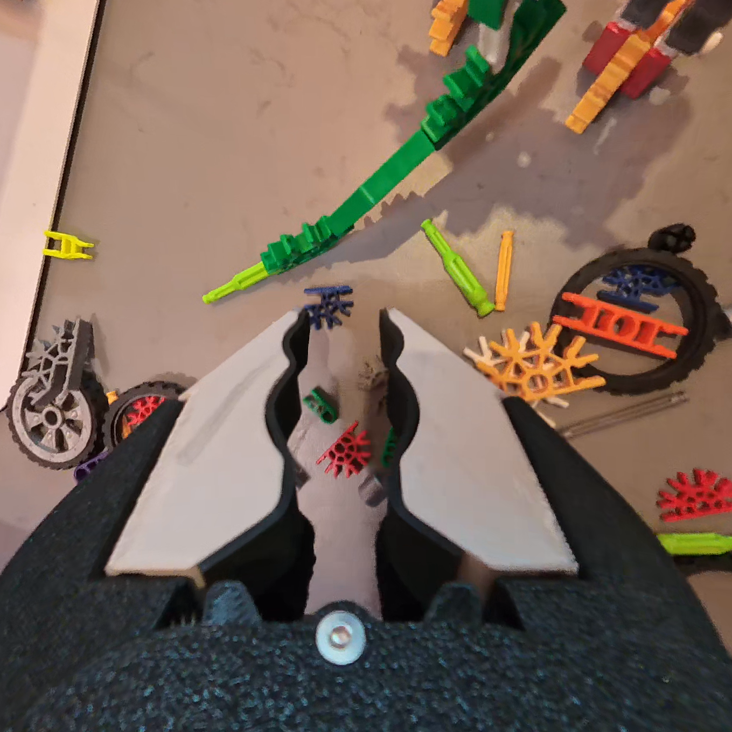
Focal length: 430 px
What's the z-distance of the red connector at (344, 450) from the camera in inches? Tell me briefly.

Depth: 6.4 in.

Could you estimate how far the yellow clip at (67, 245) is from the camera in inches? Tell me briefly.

It's about 6.6 in away.

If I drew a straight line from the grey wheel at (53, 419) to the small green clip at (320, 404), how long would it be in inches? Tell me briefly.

It comes to 4.6 in.

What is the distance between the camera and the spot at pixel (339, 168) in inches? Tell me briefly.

Looks like 6.0 in.

